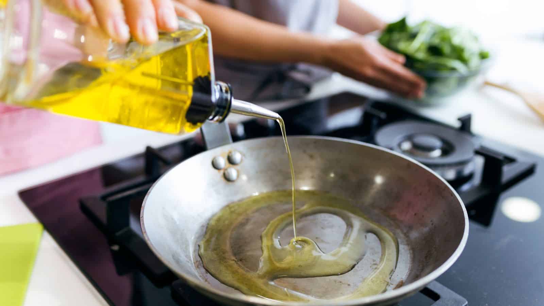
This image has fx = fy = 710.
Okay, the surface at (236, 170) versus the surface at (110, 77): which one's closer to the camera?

The surface at (110, 77).

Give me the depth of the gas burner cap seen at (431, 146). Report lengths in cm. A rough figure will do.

72 centimeters.

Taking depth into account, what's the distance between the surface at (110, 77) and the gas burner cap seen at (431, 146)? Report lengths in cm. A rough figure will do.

35 centimeters.

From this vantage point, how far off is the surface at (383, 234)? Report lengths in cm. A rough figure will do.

58 centimeters.

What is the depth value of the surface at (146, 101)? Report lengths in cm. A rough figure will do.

54 centimeters.

